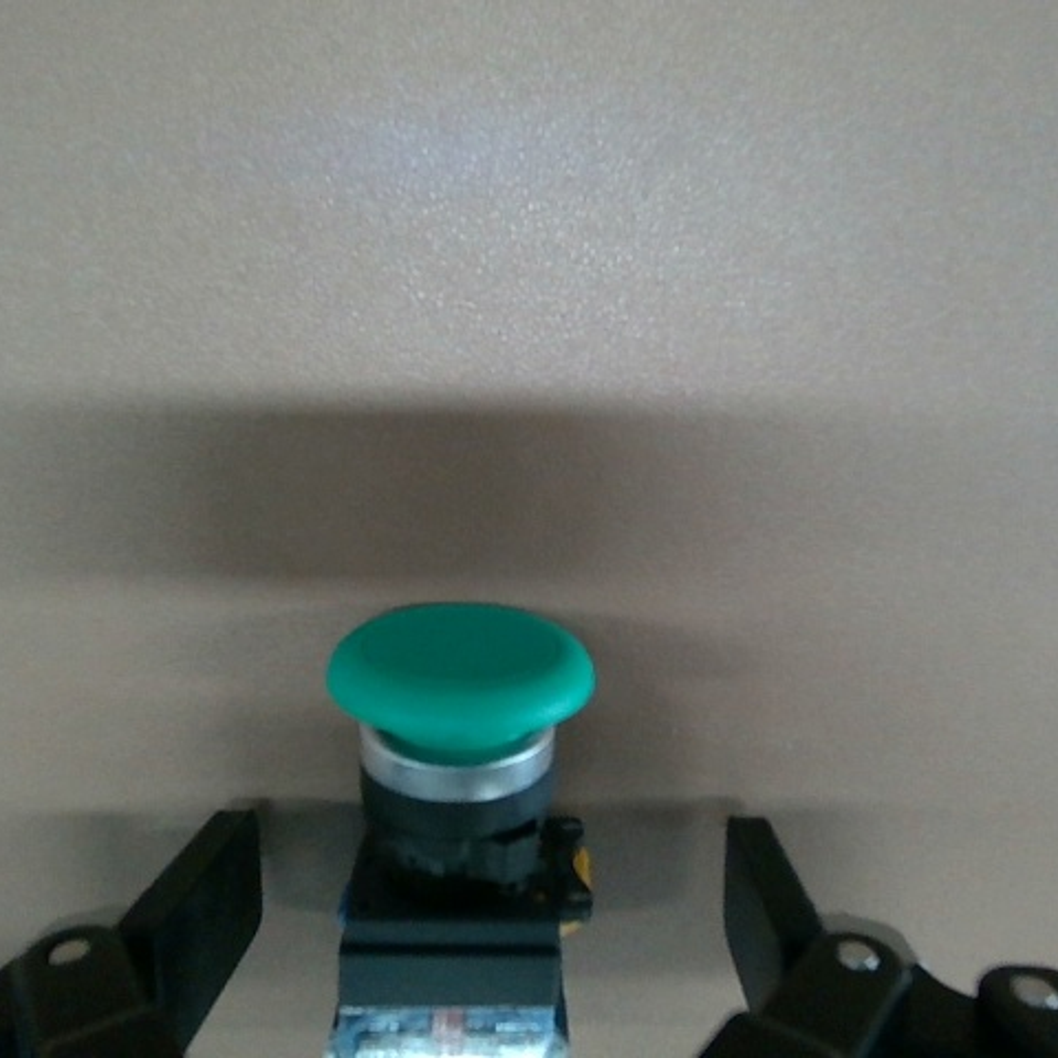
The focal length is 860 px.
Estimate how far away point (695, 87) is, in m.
0.129
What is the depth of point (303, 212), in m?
0.130
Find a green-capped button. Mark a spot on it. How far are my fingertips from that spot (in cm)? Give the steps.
Where the fingertips would meet: pixel (500, 843), depth: about 16.4 cm
Green-capped button: pixel (455, 682), depth: about 11.9 cm
Ahead = object depth - fingertip depth = 11.9 - 16.4 = -4.5 cm
Right of the fingertips: about -0.3 cm
Down from the fingertips: about -3.9 cm
Straight-line distance = sqrt(ahead^2 + right^2 + down^2) = sqrt((-4.5)^2 + (-0.3)^2 + (-3.9)^2) = 6.0 cm
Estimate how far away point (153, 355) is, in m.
0.133
